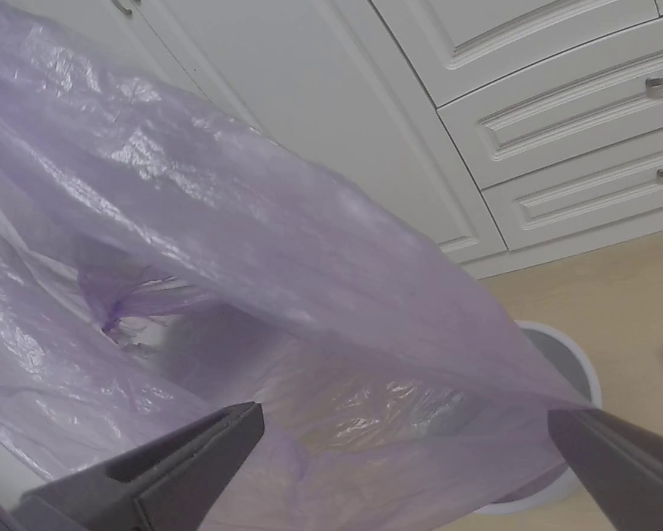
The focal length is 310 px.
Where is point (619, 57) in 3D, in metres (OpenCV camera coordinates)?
(0.408, -0.312, 0.271)

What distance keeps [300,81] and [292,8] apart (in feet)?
0.426

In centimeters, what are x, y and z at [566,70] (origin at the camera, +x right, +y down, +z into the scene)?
(34.0, -29.7, 32.7)

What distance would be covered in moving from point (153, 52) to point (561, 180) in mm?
902

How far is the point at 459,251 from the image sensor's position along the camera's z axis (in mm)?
685

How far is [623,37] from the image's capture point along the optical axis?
0.817ft

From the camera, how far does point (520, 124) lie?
0.424m

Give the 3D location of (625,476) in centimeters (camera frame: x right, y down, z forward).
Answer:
(6.3, 5.0, 4.2)

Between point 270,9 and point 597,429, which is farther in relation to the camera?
point 270,9

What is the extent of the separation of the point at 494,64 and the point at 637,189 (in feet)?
1.230

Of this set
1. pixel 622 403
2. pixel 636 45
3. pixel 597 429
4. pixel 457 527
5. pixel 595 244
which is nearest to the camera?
pixel 597 429

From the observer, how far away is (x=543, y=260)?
61.9 cm

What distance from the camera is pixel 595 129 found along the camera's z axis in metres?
0.365

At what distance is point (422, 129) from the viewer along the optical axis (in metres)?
0.507

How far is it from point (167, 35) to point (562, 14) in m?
0.735

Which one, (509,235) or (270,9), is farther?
(509,235)

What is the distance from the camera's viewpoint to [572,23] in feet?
0.919

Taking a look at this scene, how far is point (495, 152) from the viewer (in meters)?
0.480

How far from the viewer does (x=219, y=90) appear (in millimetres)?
598

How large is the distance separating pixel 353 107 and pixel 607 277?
0.619m

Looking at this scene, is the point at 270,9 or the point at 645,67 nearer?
the point at 645,67

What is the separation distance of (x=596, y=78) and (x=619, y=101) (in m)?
0.058

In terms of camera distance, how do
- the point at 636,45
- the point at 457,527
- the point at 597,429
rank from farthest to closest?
the point at 457,527
the point at 636,45
the point at 597,429
